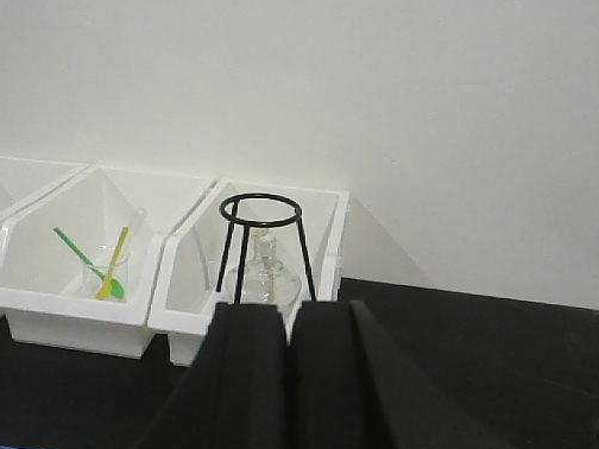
How far away does the spot at 126,69 sit from the point where this was shot?
a) 1.324 m b) 0.339 m c) 2.620 m d) 0.670 m
Answer: d)
depth from camera for the spot at 474,330
a) 0.350 m b) 0.641 m
Answer: b)
At what distance from the camera does the spot at 17,361 appear?
a) 0.347 m b) 0.223 m c) 0.841 m d) 0.540 m
Answer: d)
Along the viewing direction, how far away is the spot at 126,285?
a) 4.850 m b) 0.636 m c) 1.252 m d) 2.465 m
Answer: b)
